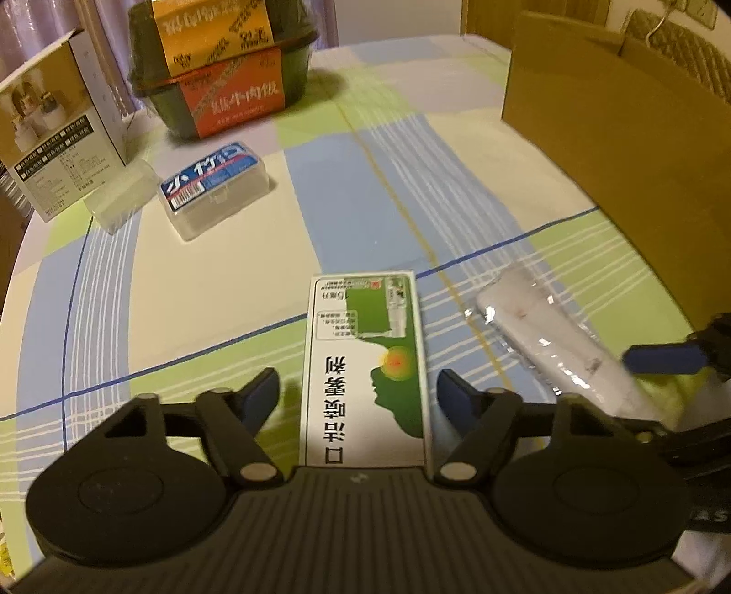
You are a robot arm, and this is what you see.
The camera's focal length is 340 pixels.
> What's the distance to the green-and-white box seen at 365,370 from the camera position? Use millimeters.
Its depth is about 147 millimeters.
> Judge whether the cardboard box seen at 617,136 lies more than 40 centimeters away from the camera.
no
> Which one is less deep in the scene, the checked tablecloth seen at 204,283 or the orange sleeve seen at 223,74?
The nearer one is the checked tablecloth.
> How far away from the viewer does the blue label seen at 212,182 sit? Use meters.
Maybe 0.227 meters.
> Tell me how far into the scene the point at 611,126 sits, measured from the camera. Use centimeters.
Somewhere near 18.2 centimeters.
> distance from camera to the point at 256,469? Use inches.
The point at 256,469 sits about 2.4 inches away.
